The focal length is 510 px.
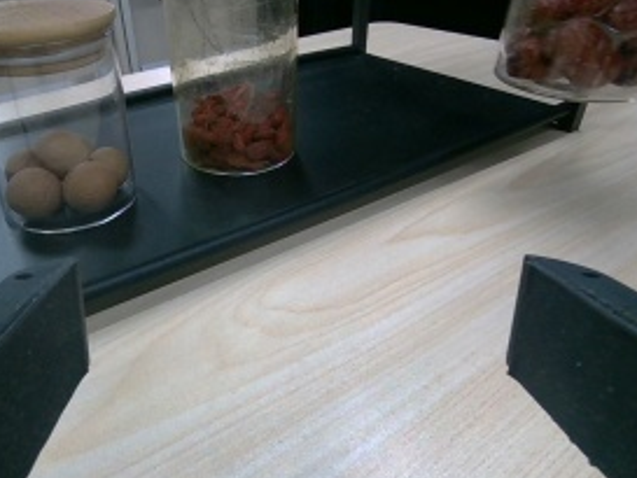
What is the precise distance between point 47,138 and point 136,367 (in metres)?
0.099

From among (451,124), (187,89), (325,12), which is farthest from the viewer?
(325,12)

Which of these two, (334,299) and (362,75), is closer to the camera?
(334,299)

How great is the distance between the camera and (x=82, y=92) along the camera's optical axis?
19.1 centimetres

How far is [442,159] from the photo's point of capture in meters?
0.275

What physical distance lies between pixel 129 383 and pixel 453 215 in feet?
0.551

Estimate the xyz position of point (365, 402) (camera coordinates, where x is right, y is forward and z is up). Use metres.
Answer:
(0.014, 0.160, -0.051)

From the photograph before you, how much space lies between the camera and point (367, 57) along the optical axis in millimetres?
450

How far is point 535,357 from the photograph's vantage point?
9.1 centimetres

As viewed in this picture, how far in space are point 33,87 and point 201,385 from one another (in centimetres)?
12.7

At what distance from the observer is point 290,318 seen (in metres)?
0.189

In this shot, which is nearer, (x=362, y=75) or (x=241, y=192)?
(x=241, y=192)

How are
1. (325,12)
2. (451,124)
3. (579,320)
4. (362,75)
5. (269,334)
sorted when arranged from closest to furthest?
(579,320) < (269,334) < (451,124) < (362,75) < (325,12)

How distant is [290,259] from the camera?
0.719 ft

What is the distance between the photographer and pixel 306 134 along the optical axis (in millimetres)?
313

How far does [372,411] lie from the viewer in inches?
6.16

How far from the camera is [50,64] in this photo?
0.580ft

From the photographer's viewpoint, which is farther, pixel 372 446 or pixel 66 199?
pixel 66 199

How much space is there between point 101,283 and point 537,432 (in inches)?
5.95

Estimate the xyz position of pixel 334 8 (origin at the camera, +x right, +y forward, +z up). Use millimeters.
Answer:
(41, 1391, 627)

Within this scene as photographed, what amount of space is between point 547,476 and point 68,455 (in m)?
0.132

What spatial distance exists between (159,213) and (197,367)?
0.093 meters

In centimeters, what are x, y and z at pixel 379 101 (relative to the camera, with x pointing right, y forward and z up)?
(4.1, 36.0, 9.6)
